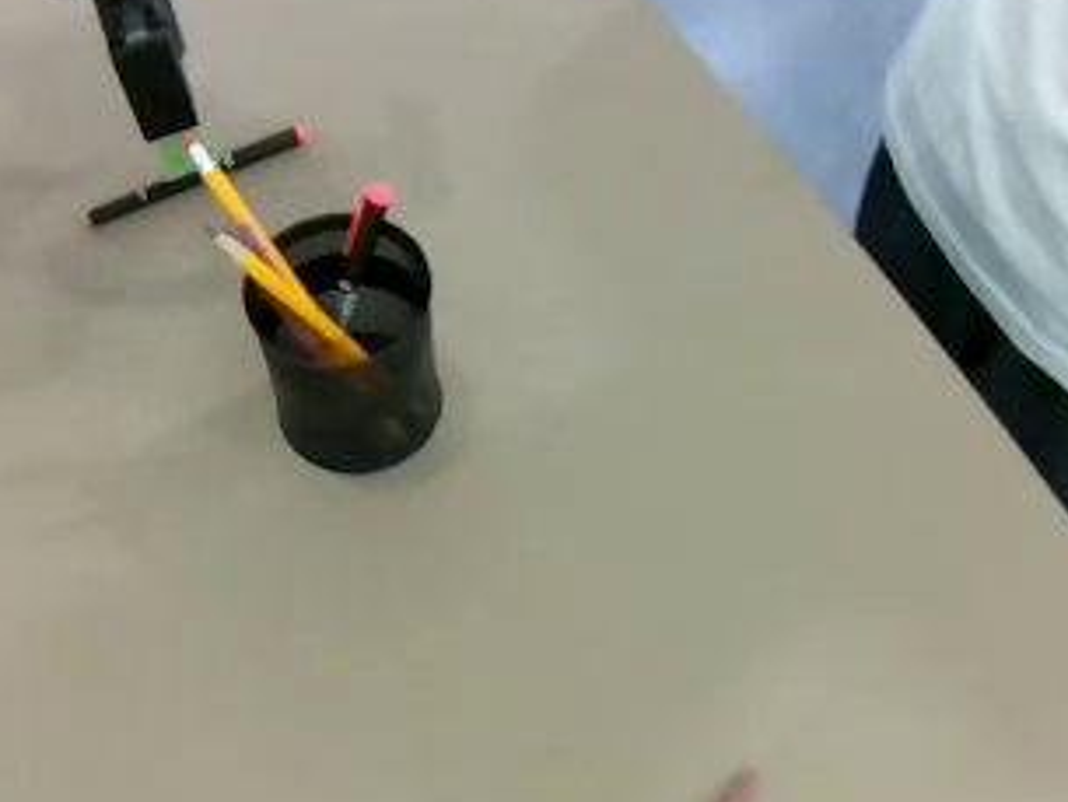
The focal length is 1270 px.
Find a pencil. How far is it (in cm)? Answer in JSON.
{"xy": [740, 789], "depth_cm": 54.2}
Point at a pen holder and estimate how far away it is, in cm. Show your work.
Pixel: (351, 418)
Endpoints: (330, 215), (352, 469)
Apparent span = √((352 − 330)² + (469 − 215)²) = 255 px
True span ≈ 12.0 cm
Depth = focal length × true span / apparent span = 1270 × 12.0 / 255 = 59.8 cm
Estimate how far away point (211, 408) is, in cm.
62.5
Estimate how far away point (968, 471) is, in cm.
61.3
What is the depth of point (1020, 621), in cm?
58.0
